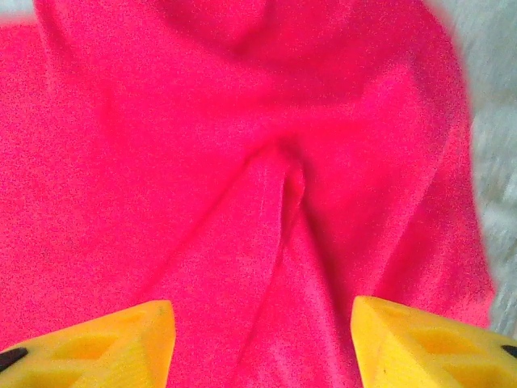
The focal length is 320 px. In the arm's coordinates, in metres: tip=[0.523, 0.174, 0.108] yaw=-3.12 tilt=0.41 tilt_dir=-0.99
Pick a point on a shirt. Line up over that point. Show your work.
Shirt: pixel (279, 195)
Spot straight below the gripper: (295, 245)
Offset right in the picture ~ -0.008 m
Offset up in the picture ~ 0.028 m
Picture right, in the arm's axes = (cos(yaw), sin(yaw)) = (cos(-3.12), sin(-3.12)) = (-1.000, -0.022)
Picture up, in the arm's axes = (-sin(yaw), cos(yaw)) = (0.022, -1.000)
Move = offset right * picture right + offset up * picture up = -0.008 * (-1.000, -0.022) + 0.028 * (0.022, -1.000) = (0.009, -0.028) m
Goal = tip + move = (0.523, 0.174) + (0.009, -0.028) = (0.532, 0.146) m
Length of the move = sqrt(0.009**2 + (-0.028)**2) = 0.029 m
Lined up already (within 0.02 m)? 0.029 >= 0.02, so no
